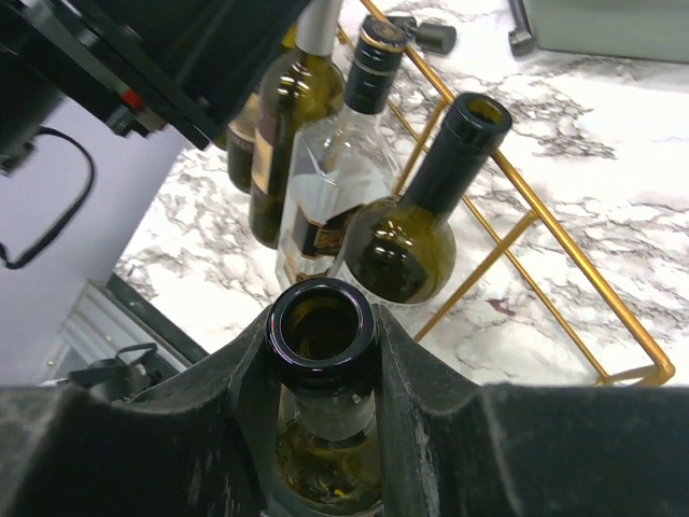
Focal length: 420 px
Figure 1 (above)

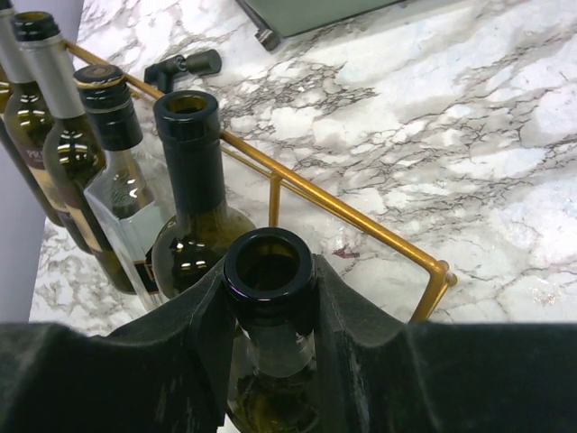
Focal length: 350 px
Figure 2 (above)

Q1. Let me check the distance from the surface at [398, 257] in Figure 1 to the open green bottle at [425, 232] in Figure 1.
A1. 0.022 metres

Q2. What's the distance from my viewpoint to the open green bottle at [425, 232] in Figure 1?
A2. 0.242 metres

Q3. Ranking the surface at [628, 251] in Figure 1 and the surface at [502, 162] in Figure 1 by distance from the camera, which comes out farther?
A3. The surface at [628, 251] in Figure 1

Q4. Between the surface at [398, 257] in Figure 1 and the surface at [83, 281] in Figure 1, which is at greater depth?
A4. The surface at [83, 281] in Figure 1

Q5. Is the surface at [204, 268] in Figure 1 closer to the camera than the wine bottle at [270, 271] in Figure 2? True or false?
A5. False

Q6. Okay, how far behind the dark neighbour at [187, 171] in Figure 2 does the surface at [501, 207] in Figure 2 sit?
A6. 0.129 metres

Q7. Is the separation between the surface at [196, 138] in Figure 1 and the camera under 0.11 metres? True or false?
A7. False

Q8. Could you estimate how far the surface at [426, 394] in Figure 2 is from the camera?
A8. 0.032 metres

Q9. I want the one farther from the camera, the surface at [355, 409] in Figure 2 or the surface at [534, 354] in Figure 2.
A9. The surface at [355, 409] in Figure 2

